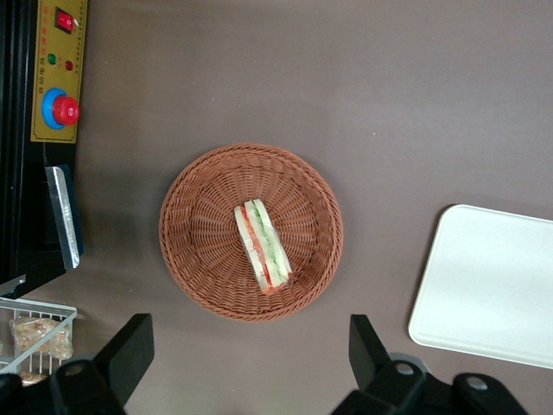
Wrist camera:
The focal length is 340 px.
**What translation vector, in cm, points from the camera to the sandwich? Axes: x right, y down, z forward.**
(-1.9, 6.0, 49.1)

